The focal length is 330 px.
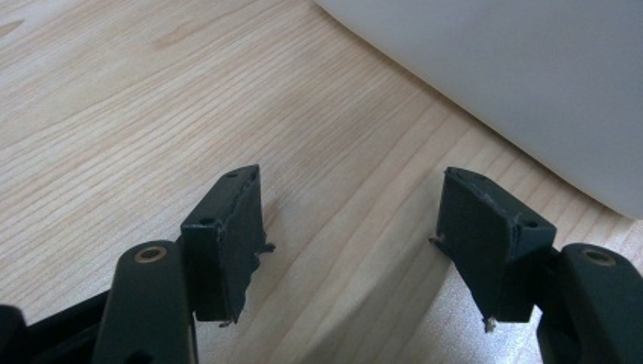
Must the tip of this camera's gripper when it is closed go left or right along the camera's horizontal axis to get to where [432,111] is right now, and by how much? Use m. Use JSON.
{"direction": "right", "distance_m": 0.033}

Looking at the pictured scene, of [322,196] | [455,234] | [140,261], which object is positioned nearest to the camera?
[140,261]

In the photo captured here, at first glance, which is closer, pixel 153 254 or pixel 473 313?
pixel 153 254

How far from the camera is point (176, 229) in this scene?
10.6cm

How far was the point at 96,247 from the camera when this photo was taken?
4.08 inches

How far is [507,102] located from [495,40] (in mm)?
22

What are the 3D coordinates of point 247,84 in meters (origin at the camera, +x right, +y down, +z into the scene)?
(-0.029, -0.039, 0.131)

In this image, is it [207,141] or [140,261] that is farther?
[207,141]

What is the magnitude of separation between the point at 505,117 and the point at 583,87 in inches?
1.02

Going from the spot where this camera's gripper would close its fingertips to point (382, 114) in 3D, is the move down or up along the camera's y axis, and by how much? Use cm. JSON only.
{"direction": "up", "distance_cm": 3.3}

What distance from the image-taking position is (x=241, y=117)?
12.4cm

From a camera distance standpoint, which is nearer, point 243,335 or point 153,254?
point 153,254

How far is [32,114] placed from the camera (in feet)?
0.408

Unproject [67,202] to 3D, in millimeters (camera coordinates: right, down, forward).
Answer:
(-86, 7, 110)

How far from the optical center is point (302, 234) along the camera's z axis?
0.106 m

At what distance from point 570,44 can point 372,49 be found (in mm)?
75

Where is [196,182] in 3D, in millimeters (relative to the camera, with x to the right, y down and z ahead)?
(-43, 0, 113)

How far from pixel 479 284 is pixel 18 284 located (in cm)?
13.1

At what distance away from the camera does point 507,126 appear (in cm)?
11.2

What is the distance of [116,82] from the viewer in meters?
0.131

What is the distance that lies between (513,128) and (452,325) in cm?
6.7

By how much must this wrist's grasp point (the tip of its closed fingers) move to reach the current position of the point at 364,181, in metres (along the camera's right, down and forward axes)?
(0.005, -0.008, 0.001)

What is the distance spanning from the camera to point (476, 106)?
11.5 centimetres

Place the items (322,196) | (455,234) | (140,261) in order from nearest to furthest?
(140,261) → (455,234) → (322,196)

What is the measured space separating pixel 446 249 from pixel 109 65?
14.7cm

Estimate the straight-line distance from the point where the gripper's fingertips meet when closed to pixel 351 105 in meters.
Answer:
0.040

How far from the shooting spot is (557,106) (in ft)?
0.305
